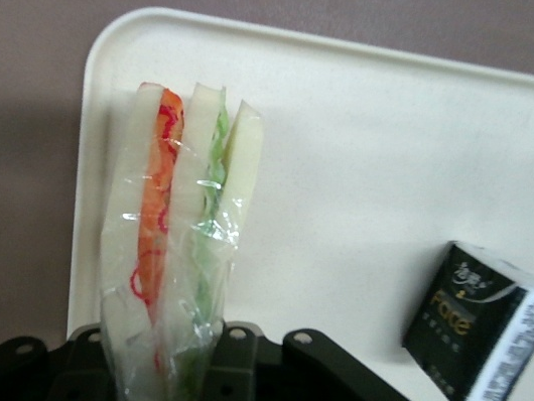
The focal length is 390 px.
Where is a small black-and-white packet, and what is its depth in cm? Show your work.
Location: (471, 337)
Edge pixels: (442, 393), (510, 264)
Size in pixels = √((510 - 442)² + (393 - 264)²) = 146 px
Real size ≈ 7.3 cm
Depth = focal length · real size / size in pixels = 390 · 7.3 / 146 = 19.5 cm
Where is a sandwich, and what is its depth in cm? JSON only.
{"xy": [175, 236], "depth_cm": 14.2}
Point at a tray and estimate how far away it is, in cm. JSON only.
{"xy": [378, 164], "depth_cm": 21.3}
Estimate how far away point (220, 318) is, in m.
0.132
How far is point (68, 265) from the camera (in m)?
0.219
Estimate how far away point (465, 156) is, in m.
0.216
